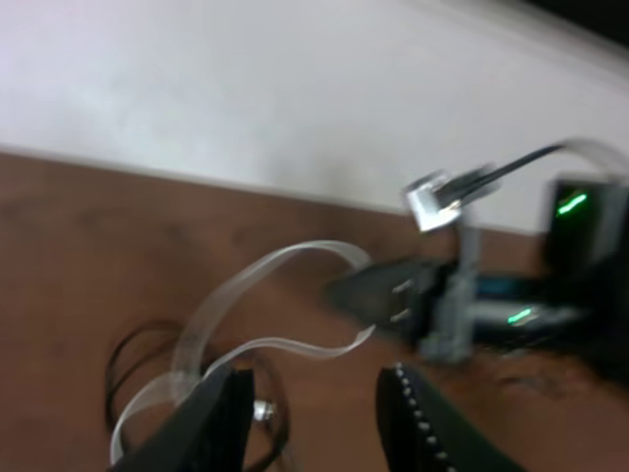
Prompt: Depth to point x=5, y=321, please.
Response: 45.8 cm

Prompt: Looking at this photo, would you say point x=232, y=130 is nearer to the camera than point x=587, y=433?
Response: Yes

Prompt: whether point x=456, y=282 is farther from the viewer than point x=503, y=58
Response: No

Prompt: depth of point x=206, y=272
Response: 59.4 cm

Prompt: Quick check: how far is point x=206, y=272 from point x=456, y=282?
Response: 39.4 cm

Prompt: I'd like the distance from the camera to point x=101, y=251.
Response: 55.2 cm

